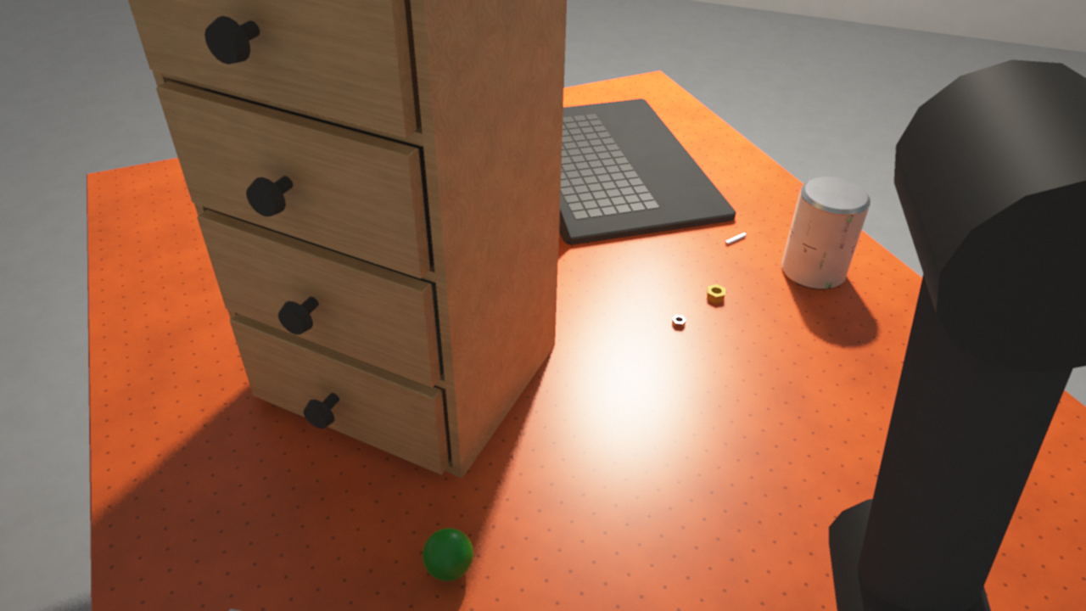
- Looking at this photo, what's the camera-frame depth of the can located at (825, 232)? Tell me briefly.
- It's about 87.0 cm away.
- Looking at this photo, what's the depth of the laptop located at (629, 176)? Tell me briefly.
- It's about 108.3 cm away.
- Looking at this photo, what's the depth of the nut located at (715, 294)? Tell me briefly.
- It's about 89.9 cm away.
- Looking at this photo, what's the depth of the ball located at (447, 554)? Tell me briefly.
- It's about 61.3 cm away.
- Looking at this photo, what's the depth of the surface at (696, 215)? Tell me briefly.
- It's about 101.4 cm away.
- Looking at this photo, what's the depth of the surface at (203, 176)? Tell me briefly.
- It's about 60.4 cm away.
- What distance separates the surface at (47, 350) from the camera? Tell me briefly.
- It's roughly 187.4 cm from the lens.
